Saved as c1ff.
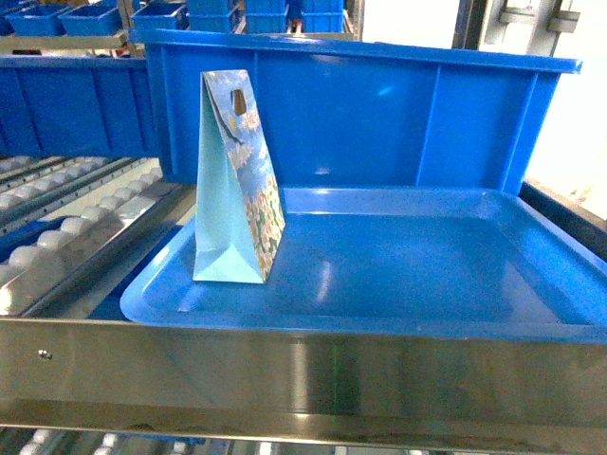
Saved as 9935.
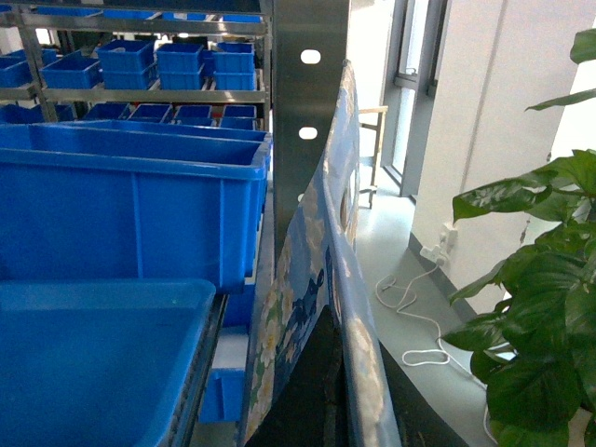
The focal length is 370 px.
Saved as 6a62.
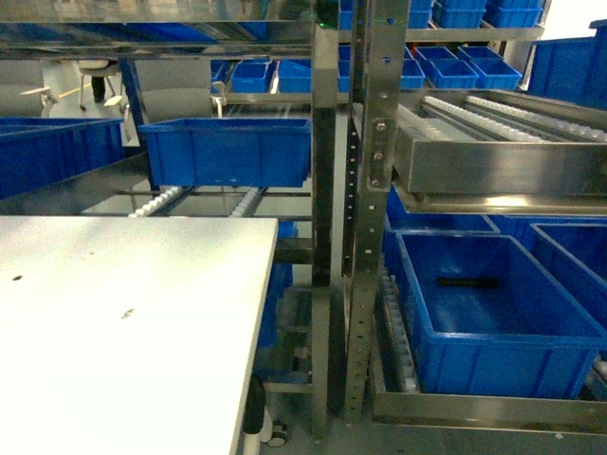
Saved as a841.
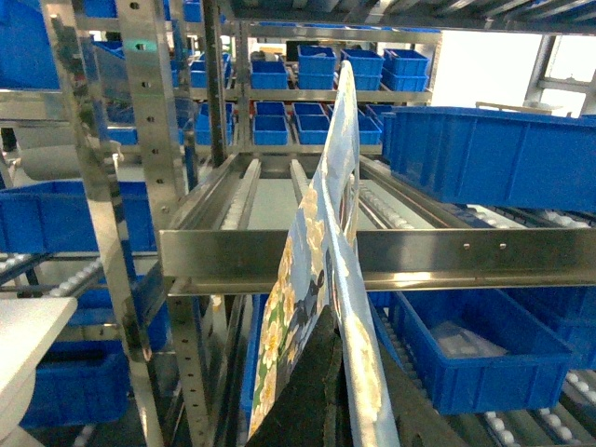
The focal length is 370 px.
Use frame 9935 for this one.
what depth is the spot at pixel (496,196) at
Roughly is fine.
It's about 91 centimetres away.

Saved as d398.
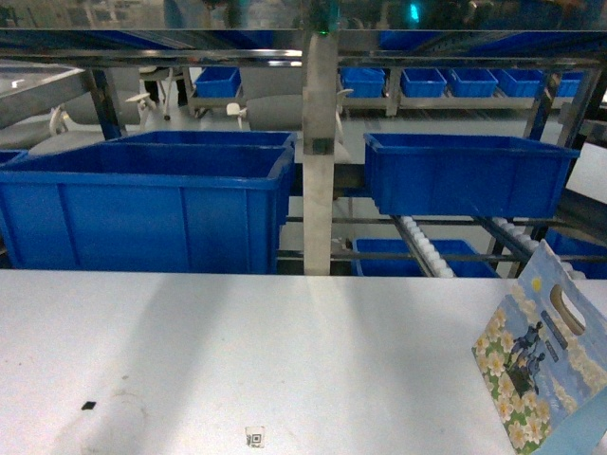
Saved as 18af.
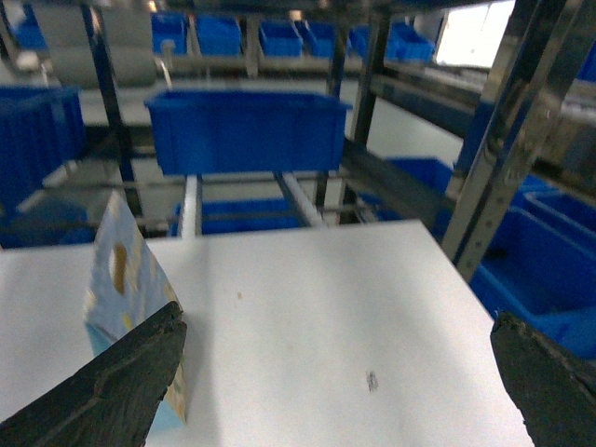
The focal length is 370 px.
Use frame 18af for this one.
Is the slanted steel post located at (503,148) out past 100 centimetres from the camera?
no

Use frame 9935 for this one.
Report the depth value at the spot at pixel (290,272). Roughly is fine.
About 15 centimetres from the camera.

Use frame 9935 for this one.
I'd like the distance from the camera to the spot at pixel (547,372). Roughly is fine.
I'd estimate 90 centimetres.

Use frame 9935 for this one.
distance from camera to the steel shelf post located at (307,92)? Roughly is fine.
That's 25 centimetres.

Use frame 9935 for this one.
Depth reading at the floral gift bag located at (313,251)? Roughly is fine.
Around 12 centimetres.

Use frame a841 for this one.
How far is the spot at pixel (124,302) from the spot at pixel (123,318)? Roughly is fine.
About 4 centimetres, straight-line.

